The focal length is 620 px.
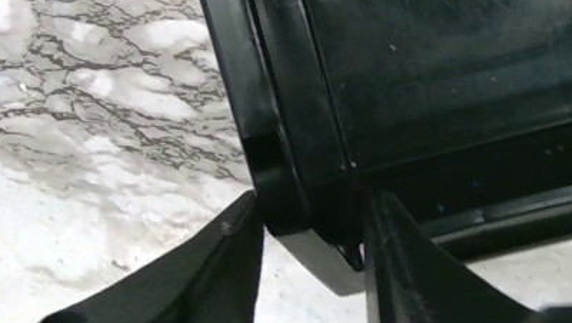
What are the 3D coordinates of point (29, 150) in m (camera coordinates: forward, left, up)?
(0.214, 0.084, 0.004)

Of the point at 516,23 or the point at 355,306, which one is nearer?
the point at 516,23

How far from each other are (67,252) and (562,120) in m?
0.169

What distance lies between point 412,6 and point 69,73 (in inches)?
4.38

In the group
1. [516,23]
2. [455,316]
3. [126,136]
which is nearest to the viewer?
[455,316]

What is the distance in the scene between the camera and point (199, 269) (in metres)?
0.096

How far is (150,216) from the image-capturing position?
0.214 m

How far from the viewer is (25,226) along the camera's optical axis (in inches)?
8.71

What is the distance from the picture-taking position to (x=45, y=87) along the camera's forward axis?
20.7 cm

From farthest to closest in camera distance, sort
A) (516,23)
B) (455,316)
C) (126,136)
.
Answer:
(126,136) → (516,23) → (455,316)

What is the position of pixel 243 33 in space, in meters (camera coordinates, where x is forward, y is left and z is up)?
(0.114, 0.008, 0.024)

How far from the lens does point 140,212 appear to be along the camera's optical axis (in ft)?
0.701

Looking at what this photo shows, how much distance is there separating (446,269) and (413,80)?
10.3 cm

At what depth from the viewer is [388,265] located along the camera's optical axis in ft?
0.315

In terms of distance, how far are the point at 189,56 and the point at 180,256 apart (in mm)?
108

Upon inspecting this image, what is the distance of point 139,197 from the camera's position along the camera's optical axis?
0.213 m

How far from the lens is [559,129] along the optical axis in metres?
0.180

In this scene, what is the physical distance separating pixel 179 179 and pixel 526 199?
0.111m

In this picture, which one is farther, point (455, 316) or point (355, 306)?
point (355, 306)

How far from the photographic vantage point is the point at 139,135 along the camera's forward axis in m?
0.207

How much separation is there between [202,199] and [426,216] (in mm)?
84

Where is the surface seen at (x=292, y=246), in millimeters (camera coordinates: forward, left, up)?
(134, -2, -18)
